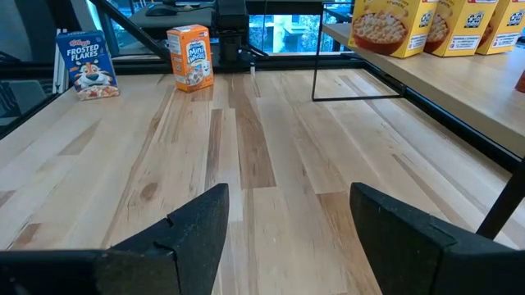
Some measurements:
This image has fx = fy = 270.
> Across, is the orange box near [189, 37] bigger than 10 centimeters? Return a boolean.
False
> Estimate the physical length of the blue box near [83, 46] from the picture. Answer in a sentence.
The actual length of the blue box near [83, 46] is close to 12.2 centimeters.
> Along the viewing direction, how far away is the blue box near [83, 46]? Answer in a sentence.
Seen from the camera, the blue box near [83, 46] lies at a depth of 48.9 centimeters.
> wondering how long the orange box near [189, 37] is
Answer in a sentence.
A ruler laid along the orange box near [189, 37] would read about 12.7 centimeters.
> Give me the range from the camera to the orange box near [189, 37]. Answer in a sentence.
Seen from the camera, the orange box near [189, 37] lies at a depth of 52.5 centimeters.
